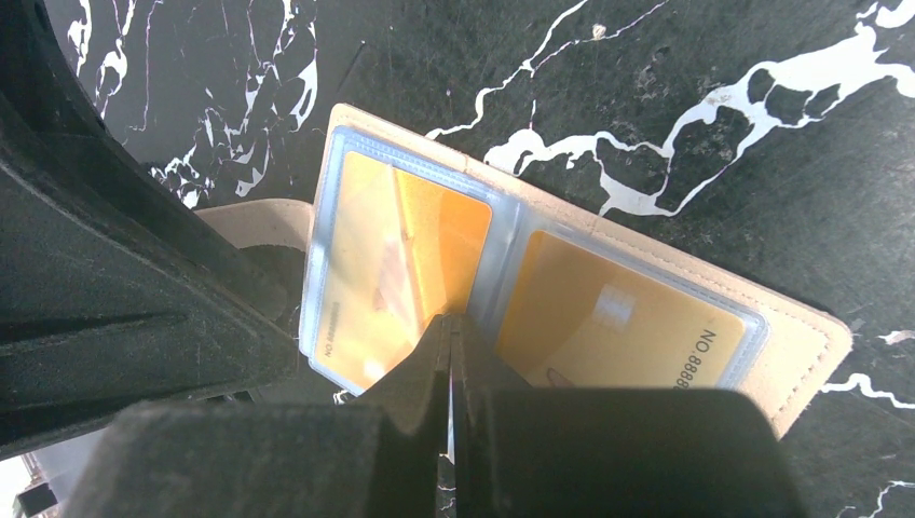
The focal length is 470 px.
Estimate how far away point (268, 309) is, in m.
0.175
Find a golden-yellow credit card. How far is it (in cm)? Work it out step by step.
Location: (604, 328)
Endpoints: (510, 296), (715, 383)
Size in the image = sqrt((715 - 510)^2 + (383 - 296)^2) = 223 px
Physical size ≈ 5.6 cm
Distance = focal length * physical size / size in the image = 470 * 5.6 / 223 = 11.8 cm
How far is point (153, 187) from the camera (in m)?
0.145
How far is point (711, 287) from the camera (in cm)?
10.9
